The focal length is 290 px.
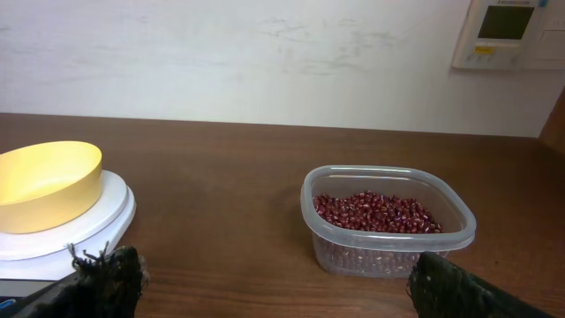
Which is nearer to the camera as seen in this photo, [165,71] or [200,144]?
[200,144]

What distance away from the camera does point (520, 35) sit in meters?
0.52

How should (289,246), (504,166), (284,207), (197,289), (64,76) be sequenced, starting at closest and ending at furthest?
1. (197,289)
2. (289,246)
3. (284,207)
4. (504,166)
5. (64,76)

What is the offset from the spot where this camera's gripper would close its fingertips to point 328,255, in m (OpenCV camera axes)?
(0.047, 0.059, 0.182)

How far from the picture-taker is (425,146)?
1.867ft

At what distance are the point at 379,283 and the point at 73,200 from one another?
314mm

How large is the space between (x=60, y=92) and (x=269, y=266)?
60.3 centimetres

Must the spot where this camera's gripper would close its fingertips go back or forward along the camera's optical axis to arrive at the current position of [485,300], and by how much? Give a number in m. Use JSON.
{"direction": "back", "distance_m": 0.031}

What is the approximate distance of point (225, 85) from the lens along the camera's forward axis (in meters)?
0.59

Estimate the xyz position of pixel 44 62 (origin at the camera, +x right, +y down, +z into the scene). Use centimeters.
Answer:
(-47.6, -19.4, 57.4)

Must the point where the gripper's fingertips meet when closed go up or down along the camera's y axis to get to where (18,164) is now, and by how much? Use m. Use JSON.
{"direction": "up", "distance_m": 0.028}

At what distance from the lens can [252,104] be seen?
609 mm

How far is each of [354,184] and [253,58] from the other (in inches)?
13.55

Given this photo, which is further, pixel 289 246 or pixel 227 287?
pixel 289 246

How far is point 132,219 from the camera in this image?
354 mm

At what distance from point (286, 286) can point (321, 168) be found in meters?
0.13

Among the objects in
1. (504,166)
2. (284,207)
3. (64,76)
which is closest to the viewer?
(284,207)

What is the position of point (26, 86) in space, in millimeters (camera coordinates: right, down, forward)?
(-534, -152, 599)

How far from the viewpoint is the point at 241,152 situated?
20.26 inches

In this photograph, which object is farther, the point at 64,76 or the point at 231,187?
the point at 64,76

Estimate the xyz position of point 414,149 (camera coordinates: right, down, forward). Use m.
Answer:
(0.261, -0.017, 0.555)

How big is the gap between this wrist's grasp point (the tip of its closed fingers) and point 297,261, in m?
0.23

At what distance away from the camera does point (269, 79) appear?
0.58m

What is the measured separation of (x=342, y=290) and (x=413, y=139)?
0.42m

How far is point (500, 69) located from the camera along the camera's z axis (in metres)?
0.55

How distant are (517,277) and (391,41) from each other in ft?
1.39

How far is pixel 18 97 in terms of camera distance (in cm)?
61.2
